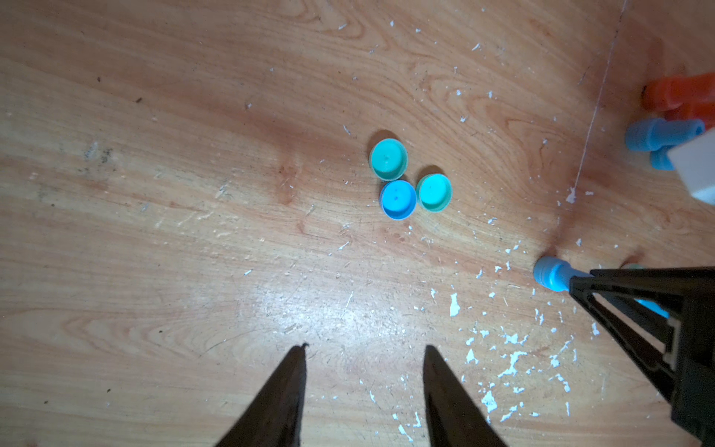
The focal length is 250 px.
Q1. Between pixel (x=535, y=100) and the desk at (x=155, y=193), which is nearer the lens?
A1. the desk at (x=155, y=193)

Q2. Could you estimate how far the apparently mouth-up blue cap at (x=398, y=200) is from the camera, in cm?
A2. 18.3 cm

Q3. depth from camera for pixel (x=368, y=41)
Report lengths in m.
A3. 0.162 m

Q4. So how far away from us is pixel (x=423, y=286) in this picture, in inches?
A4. 8.0 in

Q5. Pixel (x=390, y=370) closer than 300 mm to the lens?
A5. yes

